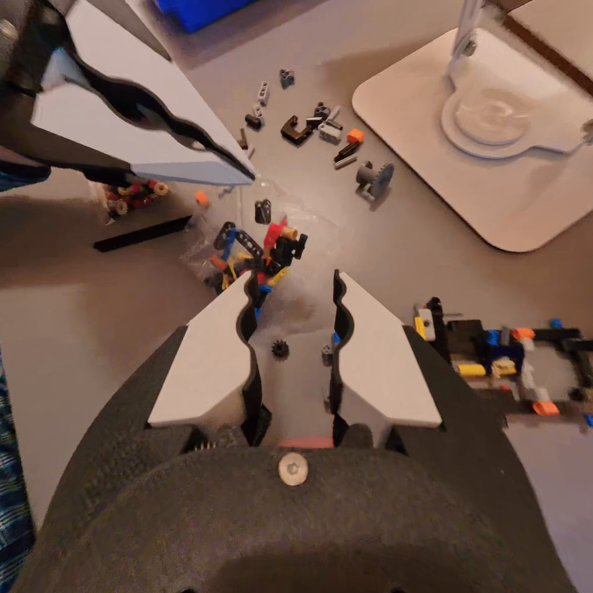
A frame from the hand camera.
Question: Based on this photo, what's the distance between the spot at pixel (341,212) and the grey table at pixel (80,321)? Answer in a sentence.
Answer: The straight-line distance between the spot at pixel (341,212) and the grey table at pixel (80,321) is 250mm.

Question: Say which is more distant from the camera: the long black beam at pixel (141,234) or the small black gear at pixel (279,348). Answer in a sentence.
Answer: From the camera's viewpoint, the farther of the long black beam at pixel (141,234) and the small black gear at pixel (279,348) is the long black beam.

Question: Which is nearer in depth, the partly built lego model at pixel (487,356) or the grey table at pixel (80,321)? Answer in a sentence.
Answer: Between the partly built lego model at pixel (487,356) and the grey table at pixel (80,321), the one more in the foreground is the partly built lego model.

Question: Between the spot at pixel (190,231) and the spot at pixel (475,513), which is further from where the shot was taken? Answer in a sentence.
Answer: Of the pair the spot at pixel (475,513) and the spot at pixel (190,231), the one farther out is the spot at pixel (190,231).

Question: Taking the spot at pixel (92,95) as the reference, how far behind it is the spot at pixel (277,132) in depth? Answer in a sentence.
Answer: The spot at pixel (277,132) is more remote from the camera than the spot at pixel (92,95) by 136mm.

Question: How far is the spot at pixel (194,252) from where the picture was taken? Answer in a sentence.
Answer: Seen from the camera, the spot at pixel (194,252) lies at a depth of 223mm.

